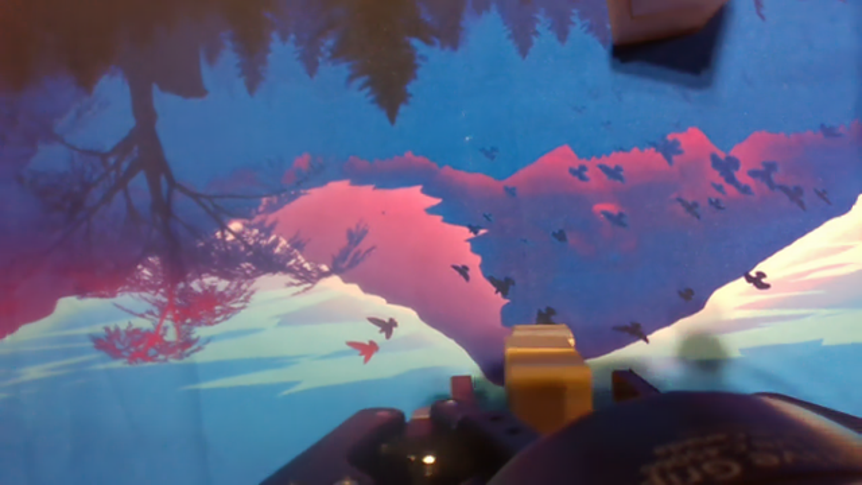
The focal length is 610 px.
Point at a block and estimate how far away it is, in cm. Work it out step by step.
Location: (648, 20)
Opposite edges: (610, 22), (707, 22)
Apparent size = 707 - 610 = 97 px
Actual size ≈ 5.3 cm
Distance from the camera = focal length · actual size / apparent size = 610 · 5.3 / 97 = 33.3 cm
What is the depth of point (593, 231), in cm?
37.4
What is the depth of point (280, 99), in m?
0.38
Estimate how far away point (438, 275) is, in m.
0.38
